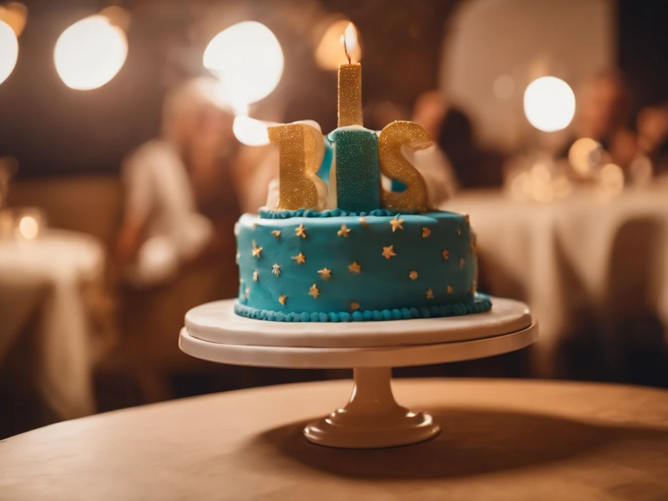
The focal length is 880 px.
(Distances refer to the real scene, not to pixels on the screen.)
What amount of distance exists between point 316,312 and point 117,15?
12.1 feet

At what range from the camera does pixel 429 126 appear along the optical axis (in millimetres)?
5418

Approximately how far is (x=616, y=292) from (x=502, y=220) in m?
0.63

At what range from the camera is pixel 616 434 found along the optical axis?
191 cm

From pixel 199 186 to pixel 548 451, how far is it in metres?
3.55

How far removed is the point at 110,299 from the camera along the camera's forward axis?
15.9 ft

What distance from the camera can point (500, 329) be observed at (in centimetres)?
177

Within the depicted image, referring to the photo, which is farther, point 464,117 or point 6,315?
point 464,117

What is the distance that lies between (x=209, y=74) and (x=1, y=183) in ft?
4.40

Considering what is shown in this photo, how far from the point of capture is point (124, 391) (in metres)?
4.62

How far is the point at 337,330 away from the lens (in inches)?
65.8

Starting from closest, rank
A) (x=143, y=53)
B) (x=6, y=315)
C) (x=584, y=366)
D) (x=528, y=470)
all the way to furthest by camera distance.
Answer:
(x=528, y=470) → (x=6, y=315) → (x=584, y=366) → (x=143, y=53)

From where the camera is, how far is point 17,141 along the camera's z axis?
477cm

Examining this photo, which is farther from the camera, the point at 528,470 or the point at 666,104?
the point at 666,104

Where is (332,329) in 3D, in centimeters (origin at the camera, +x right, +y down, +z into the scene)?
(0, 15, 168)

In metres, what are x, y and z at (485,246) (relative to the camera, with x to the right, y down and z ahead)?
(0.69, -0.02, 4.02)

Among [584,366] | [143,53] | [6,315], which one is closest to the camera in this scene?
[6,315]

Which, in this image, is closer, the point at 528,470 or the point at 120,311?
the point at 528,470

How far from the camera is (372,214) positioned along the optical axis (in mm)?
1898

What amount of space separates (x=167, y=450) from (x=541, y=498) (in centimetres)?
81

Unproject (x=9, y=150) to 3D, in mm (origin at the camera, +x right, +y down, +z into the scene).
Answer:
(-1746, -539, 4731)

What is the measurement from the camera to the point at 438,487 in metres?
1.57

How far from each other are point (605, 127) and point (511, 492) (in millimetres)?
4019
